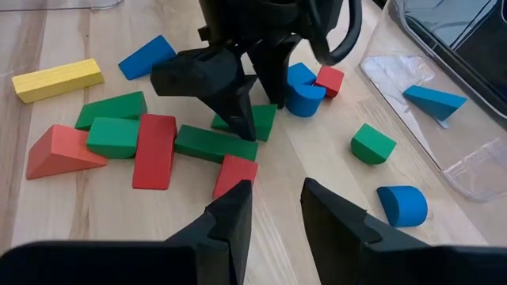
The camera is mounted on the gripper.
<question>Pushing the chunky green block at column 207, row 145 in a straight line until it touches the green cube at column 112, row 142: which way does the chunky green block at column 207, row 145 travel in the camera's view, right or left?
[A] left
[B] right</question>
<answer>[A] left</answer>
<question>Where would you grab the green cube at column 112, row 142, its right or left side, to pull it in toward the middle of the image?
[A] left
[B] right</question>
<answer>[B] right</answer>
